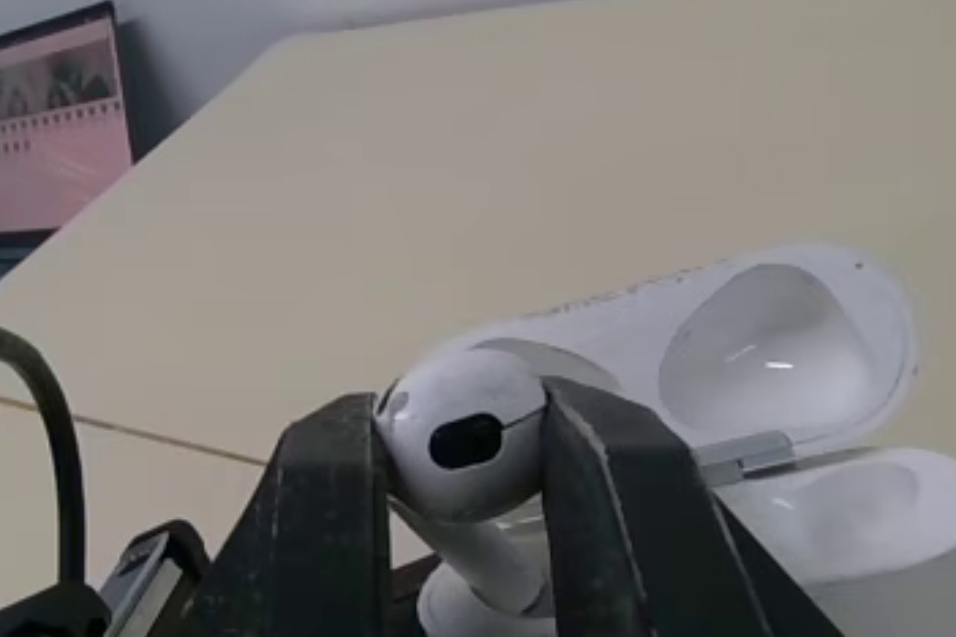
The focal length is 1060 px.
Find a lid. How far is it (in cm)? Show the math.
Position in the image: (755, 352)
Opposite edges: (665, 279), (716, 460)
Size in the image = √((716 - 665)² + (460 - 279)²) = 188 px
Actual size ≈ 2.0 cm
Distance = focal length · actual size / size in the image = 1060 · 2.0 / 188 = 11.3 cm
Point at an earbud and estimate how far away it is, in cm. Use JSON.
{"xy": [458, 423], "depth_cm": 9.3}
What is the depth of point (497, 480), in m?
0.091
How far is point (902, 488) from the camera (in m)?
0.097
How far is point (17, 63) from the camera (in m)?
0.981
